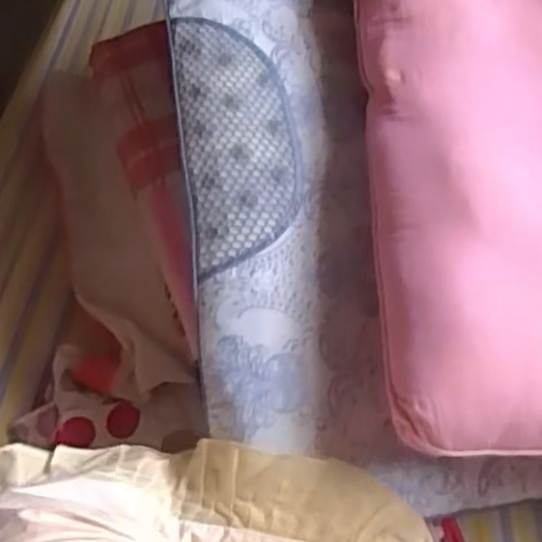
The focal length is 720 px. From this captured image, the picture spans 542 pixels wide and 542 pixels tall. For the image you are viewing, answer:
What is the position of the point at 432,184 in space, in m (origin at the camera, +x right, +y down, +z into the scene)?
(0.123, -0.067, 0.546)

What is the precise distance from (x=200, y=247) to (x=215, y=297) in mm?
44

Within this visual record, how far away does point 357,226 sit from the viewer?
1.971 feet

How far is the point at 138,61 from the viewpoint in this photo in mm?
735

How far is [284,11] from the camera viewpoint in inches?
27.23

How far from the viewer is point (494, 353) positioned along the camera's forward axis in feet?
1.622

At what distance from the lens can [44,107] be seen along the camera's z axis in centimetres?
84.9

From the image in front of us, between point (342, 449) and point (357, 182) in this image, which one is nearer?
point (342, 449)

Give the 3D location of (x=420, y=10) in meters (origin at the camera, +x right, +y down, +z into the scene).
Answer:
(0.135, -0.234, 0.624)

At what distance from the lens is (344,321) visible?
0.577m

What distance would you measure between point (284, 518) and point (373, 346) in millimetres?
140

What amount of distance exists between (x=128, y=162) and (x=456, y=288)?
35.2cm

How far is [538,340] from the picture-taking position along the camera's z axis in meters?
0.506

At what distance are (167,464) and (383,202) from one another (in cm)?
25.1

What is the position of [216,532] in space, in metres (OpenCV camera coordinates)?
(-0.036, 0.175, 0.520)

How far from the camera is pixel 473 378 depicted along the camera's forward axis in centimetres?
48.9

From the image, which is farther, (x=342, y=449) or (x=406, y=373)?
(x=342, y=449)

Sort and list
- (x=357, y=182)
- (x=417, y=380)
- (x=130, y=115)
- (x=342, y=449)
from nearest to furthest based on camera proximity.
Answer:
(x=417, y=380)
(x=342, y=449)
(x=357, y=182)
(x=130, y=115)

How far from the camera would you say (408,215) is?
21.27 inches

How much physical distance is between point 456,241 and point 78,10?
80.3 cm

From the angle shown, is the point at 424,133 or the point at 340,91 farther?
the point at 340,91

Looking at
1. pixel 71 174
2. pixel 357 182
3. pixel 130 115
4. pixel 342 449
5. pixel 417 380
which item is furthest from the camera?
pixel 71 174

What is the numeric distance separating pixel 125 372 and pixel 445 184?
328 millimetres
